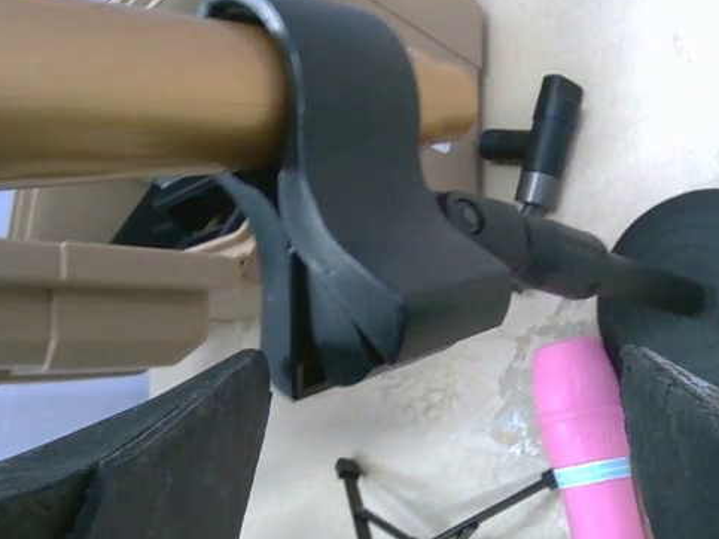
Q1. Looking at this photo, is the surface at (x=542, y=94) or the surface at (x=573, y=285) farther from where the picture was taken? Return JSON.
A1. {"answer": "surface at (x=542, y=94)"}

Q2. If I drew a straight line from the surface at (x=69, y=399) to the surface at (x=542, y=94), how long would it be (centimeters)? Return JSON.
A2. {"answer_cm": 65.2}

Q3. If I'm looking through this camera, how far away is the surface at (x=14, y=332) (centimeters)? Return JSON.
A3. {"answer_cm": 22.7}

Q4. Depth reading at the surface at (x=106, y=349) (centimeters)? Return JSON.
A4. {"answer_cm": 24.7}

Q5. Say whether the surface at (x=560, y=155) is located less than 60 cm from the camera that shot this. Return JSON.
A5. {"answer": true}

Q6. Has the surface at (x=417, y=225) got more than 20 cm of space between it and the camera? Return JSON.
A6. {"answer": false}

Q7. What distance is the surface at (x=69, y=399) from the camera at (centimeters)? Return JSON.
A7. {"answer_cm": 78.4}

